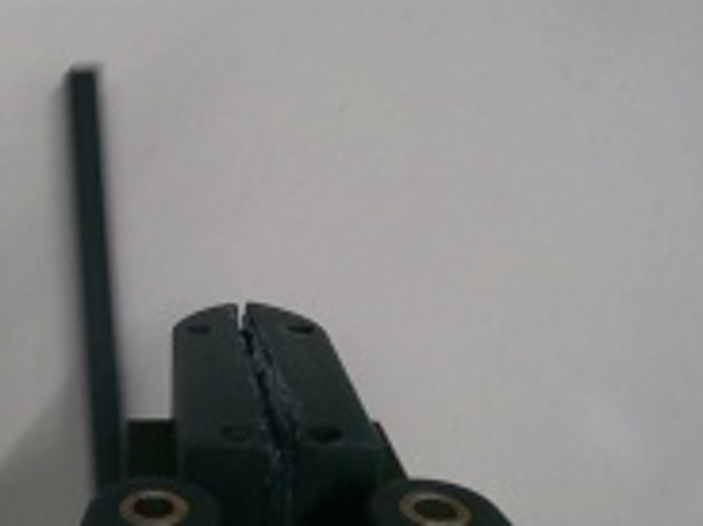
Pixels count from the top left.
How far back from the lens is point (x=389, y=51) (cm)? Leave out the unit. 17.7
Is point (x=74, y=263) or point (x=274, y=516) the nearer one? point (x=274, y=516)
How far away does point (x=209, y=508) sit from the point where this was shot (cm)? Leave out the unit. 6.8
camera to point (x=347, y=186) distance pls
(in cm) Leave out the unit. 15.8
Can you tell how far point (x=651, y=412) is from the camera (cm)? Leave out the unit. 15.3
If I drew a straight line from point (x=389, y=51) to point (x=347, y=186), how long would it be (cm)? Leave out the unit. 3.5
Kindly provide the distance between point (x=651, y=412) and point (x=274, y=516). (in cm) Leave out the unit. 9.5
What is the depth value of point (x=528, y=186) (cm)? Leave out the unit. 17.0
